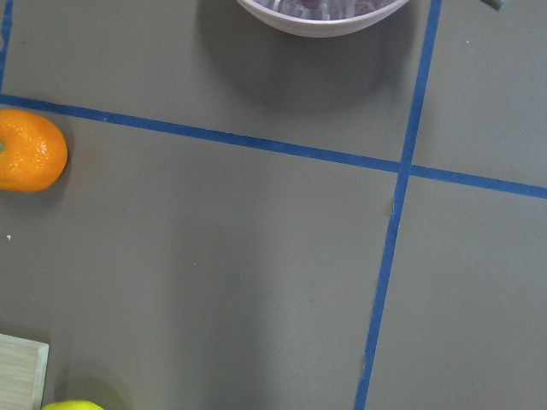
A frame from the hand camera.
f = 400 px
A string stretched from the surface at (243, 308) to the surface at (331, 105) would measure 21.0 cm.
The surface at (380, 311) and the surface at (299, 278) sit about 8.2 cm from each other.
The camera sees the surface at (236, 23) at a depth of 37.3 cm.
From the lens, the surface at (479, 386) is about 37.1 cm away.
